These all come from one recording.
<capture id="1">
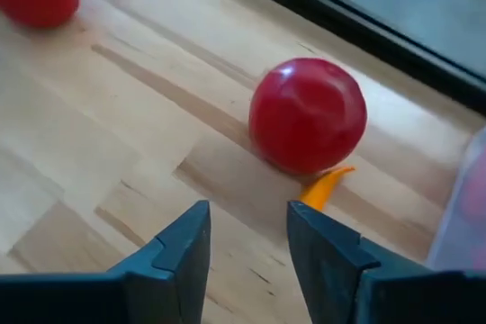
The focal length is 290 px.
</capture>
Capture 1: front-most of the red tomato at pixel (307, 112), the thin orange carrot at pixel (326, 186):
the red tomato
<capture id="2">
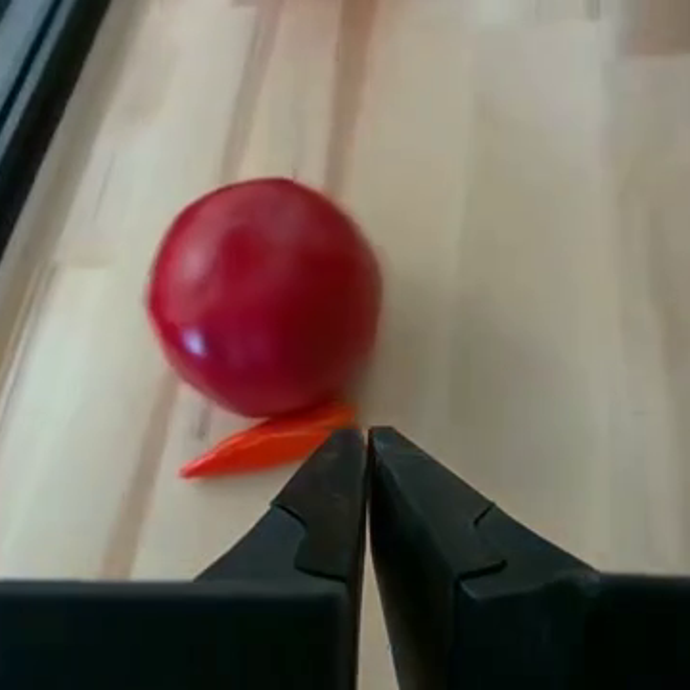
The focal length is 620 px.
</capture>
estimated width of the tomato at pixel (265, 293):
6.5 cm
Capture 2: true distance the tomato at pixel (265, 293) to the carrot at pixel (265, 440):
5.1 cm
